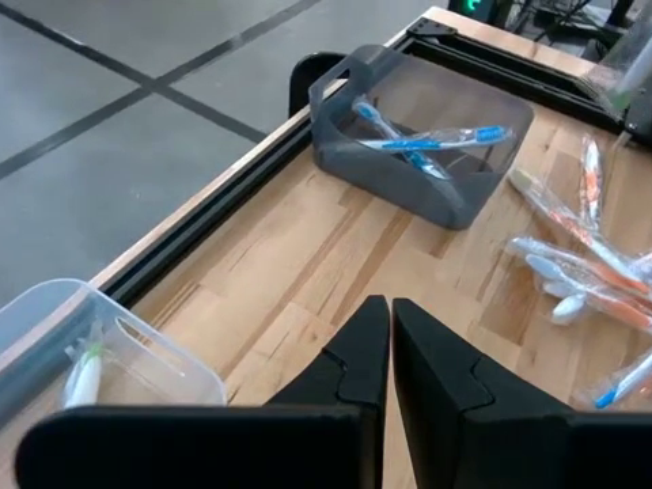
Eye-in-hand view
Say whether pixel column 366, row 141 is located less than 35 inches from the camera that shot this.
Yes.

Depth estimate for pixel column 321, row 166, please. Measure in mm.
About 457 millimeters.

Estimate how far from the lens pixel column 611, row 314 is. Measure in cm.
About 35.7 centimeters.

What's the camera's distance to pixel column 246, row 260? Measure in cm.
About 38.1 centimeters.

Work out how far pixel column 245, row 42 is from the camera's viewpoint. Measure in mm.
About 2410 millimeters.

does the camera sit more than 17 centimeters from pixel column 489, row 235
Yes.

